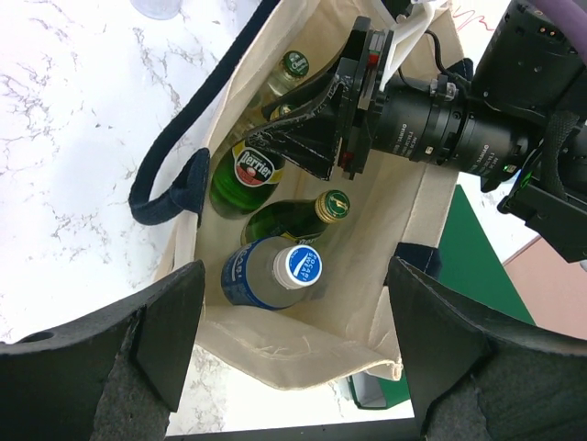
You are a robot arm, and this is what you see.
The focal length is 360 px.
Prompt: How far is the spot at pixel [166, 323] from me, looking through this camera in centimeters? Leave out the unit.
Response: 10.5

Prompt: Camera distance of the spot at pixel [409, 285] in centimeters? Leave out the unit.
Response: 11.8

Prompt: From where this photo was taken, how far away is the spot at pixel [198, 71] in centimeters? Leave out the unit.
Response: 48.4

Prompt: the depth at the spot at pixel [104, 324] in centimeters? Leave out the unit.
Response: 8.1

Prompt: So how far away from us is the spot at pixel [121, 248] in this picture in centimeters? Leave out the unit.
Response: 39.4

